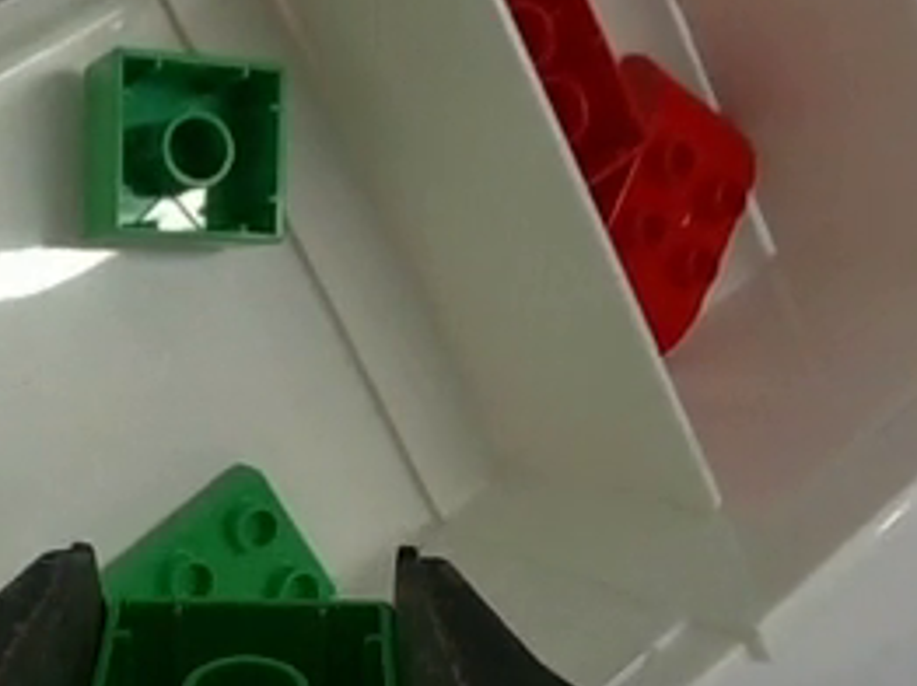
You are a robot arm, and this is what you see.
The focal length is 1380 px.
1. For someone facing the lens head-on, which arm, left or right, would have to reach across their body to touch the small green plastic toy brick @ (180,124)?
Left
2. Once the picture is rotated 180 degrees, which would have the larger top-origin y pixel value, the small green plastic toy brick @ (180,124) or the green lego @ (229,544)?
The small green plastic toy brick
